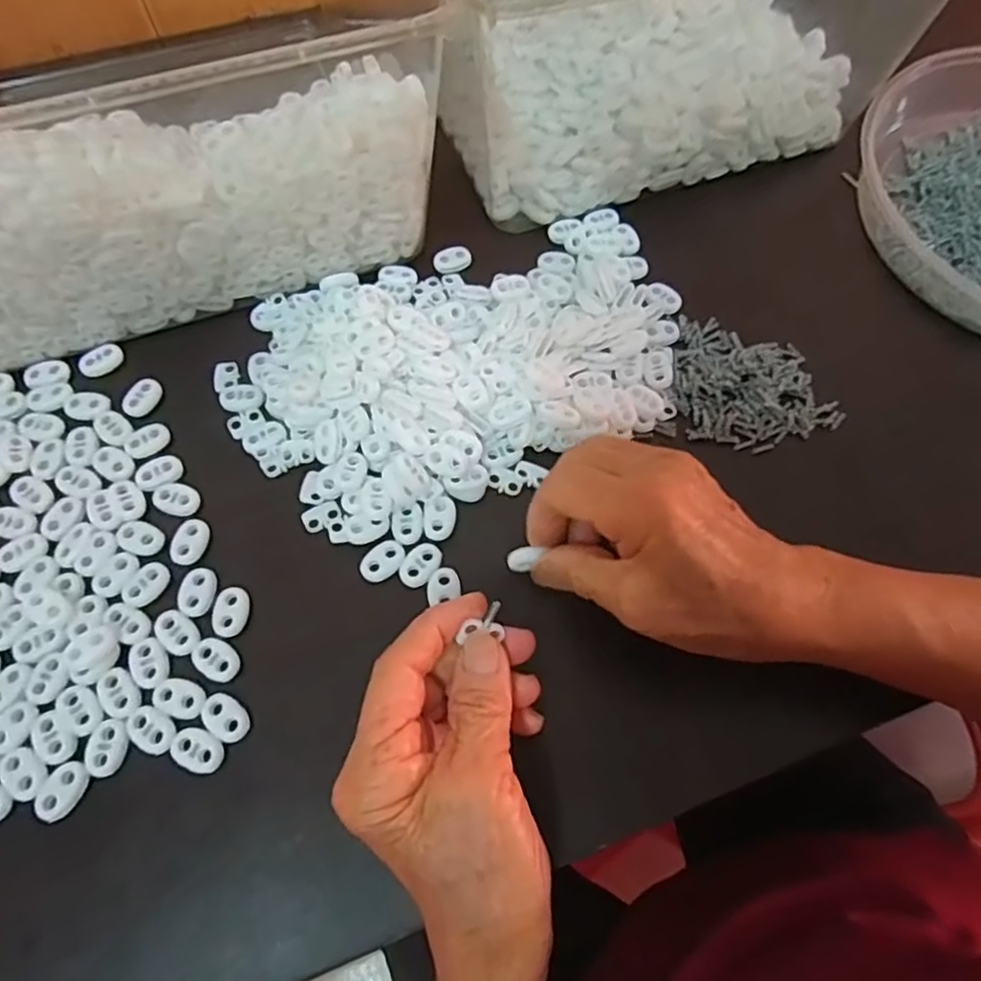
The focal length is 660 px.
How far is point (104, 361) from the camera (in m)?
0.354
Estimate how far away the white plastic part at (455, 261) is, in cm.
39.1
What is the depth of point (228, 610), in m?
0.299
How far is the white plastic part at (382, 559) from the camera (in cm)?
31.2
